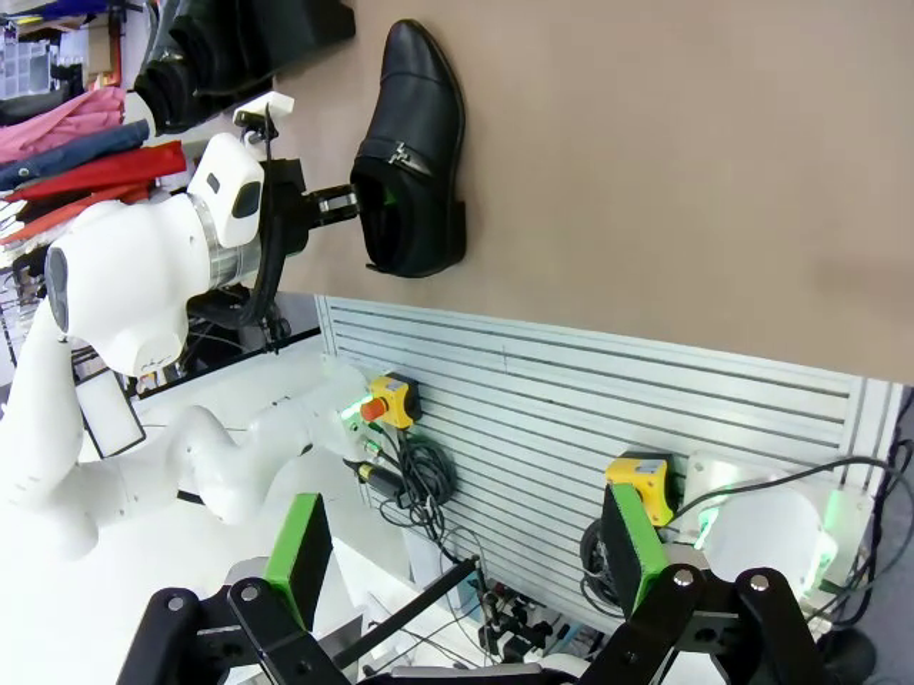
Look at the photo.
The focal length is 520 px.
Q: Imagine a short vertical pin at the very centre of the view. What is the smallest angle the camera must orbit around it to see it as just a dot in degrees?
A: 50
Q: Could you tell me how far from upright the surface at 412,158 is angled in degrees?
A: 30
